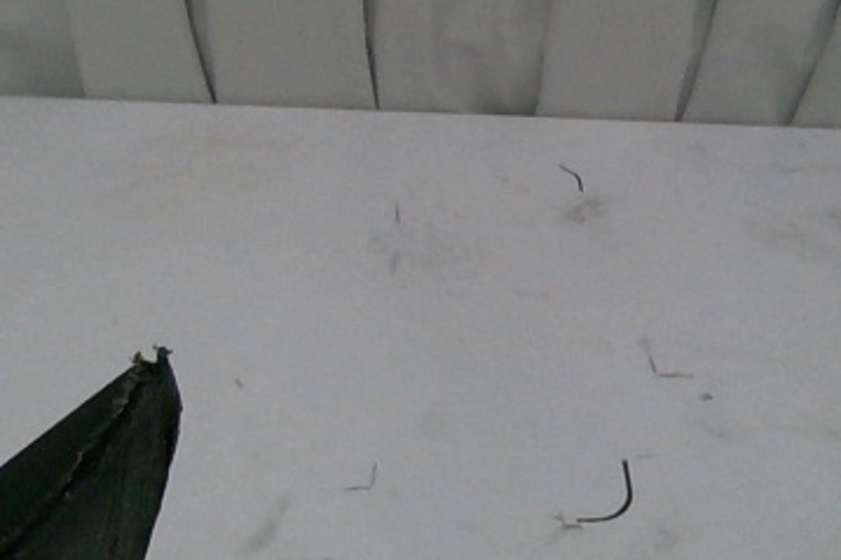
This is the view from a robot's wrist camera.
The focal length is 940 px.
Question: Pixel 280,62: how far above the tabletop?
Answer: approx. 4.2 cm

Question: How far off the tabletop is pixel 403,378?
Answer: approx. 0.0 cm

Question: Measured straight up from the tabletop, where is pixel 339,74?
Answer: approx. 3.4 cm

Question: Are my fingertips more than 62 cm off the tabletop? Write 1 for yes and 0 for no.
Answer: 0

